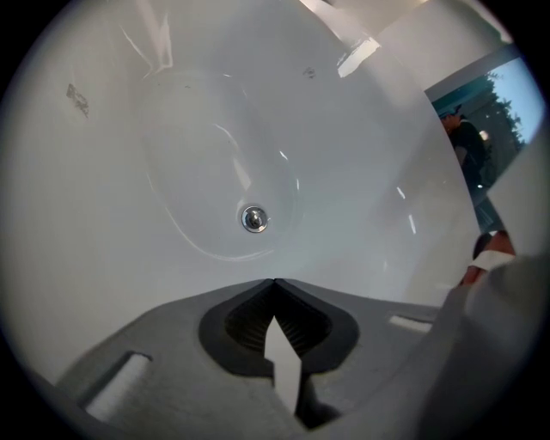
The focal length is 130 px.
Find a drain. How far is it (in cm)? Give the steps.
Position in the image: (253, 219)
Endpoints: (241, 219), (267, 219)
Size in the image = 267 − 241 = 26 px
True size ≈ 6.5 cm
Distance = focal length × true size ÷ size in the image = 130 × 6.5 ÷ 26 = 32.5 cm
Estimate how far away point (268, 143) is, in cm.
33.0
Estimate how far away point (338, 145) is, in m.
0.296
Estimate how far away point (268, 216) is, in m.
0.334
